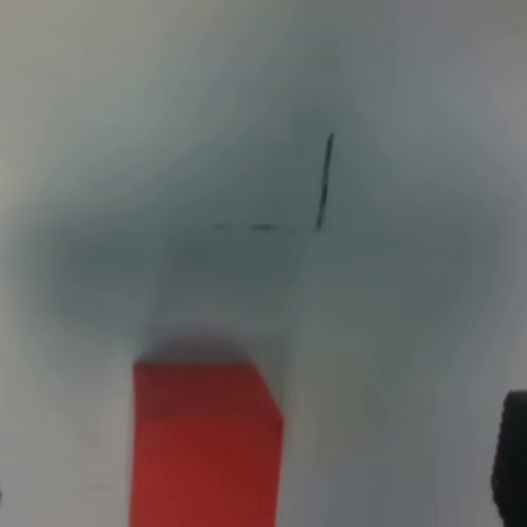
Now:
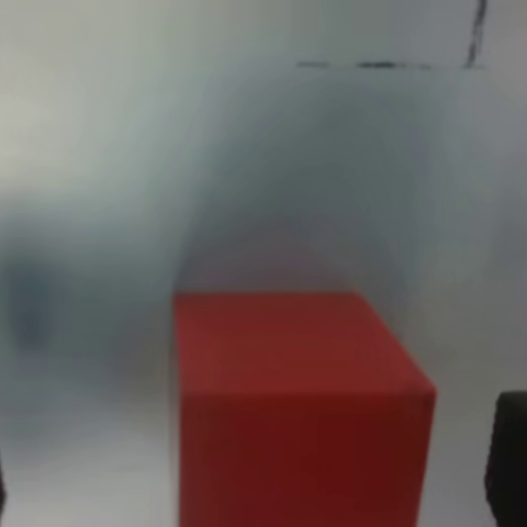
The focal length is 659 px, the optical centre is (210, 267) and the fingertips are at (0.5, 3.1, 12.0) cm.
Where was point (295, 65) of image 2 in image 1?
[212, 227]
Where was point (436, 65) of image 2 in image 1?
[297, 227]
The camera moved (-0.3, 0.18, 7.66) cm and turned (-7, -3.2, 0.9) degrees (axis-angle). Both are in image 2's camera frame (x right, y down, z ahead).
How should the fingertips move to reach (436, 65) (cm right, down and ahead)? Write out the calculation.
Same point in image 1: (297, 227)
Lens distortion: small
Without the rotation = (297, 227) rotated by (7, 3.2, -0.9) degrees = (335, 143)
Shift in x = 335 − 436 = -101 px
Pixels from centre = 335 − 210 = 125 px
Depth = (focal length × move right − pixels from centre × move ahead) ÷ shift = (659 × (-0.3) − 125 × 7.66) ÷ (-101) = (-197.7 − 957.5) ÷ (-101) = -1155.2 ÷ (-101) = 11.4 cm
Right of the camera = (x − centre x) × depth ÷ focal length = (436 − 210) × 11.4 ÷ 659 = 3.9 cm
Down from the camera = (y − centre y) × depth ÷ focal length = (65 − 267) × 11.4 ÷ 659 = -3.5 cm
From the fingertips = (right, down, depth) − fingertips = (3.9, -3.5, 11.4) − (0.5, 3.1, 12.0) = (3.4, -6.6, -0.6) cm
Is that point where the fingertips would close? no
